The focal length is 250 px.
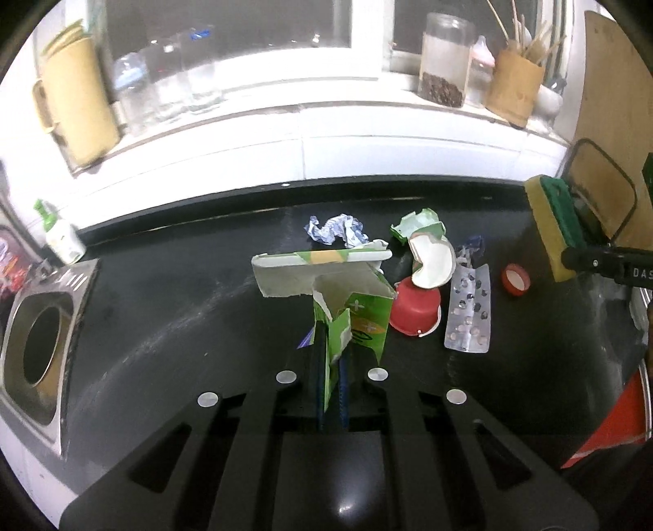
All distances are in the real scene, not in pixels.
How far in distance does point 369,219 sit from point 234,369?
0.965ft

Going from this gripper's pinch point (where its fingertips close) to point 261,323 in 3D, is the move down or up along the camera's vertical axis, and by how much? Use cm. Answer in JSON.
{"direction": "down", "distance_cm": 3.4}

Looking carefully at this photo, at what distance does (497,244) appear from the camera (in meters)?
0.366

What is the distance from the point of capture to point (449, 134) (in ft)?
1.139

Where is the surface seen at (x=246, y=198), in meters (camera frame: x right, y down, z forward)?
(-0.134, -0.111, 0.391)

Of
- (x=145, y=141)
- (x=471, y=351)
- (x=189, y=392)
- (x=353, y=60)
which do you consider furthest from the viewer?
(x=353, y=60)

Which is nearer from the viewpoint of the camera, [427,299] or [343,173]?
[427,299]

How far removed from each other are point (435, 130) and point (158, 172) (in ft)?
1.526

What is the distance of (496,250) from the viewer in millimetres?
357

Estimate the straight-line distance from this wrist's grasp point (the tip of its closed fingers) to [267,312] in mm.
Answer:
183

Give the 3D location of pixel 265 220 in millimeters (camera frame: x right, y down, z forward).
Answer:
(-102, -73, 399)

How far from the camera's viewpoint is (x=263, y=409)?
0.203ft

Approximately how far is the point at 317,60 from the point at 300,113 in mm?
120

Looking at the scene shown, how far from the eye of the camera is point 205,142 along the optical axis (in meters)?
0.312

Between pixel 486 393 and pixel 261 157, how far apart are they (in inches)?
17.60

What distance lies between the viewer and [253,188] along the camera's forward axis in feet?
1.282

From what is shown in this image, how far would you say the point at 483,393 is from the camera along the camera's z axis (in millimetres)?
223

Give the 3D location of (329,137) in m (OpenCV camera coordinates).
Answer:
(0.003, -0.191, 0.343)

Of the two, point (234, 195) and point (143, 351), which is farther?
point (234, 195)

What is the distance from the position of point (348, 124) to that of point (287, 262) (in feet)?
1.009

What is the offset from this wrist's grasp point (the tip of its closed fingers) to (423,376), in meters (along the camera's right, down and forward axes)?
(0.106, 0.088, 0.114)

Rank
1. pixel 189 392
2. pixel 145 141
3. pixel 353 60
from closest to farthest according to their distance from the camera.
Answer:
pixel 189 392, pixel 145 141, pixel 353 60

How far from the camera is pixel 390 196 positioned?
1.401 ft

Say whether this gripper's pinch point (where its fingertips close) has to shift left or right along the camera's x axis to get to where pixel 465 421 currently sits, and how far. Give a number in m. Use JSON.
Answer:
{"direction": "right", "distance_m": 0.039}

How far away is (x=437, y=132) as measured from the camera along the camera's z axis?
1.133 ft

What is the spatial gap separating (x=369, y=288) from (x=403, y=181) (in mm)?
345

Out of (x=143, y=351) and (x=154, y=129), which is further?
(x=154, y=129)
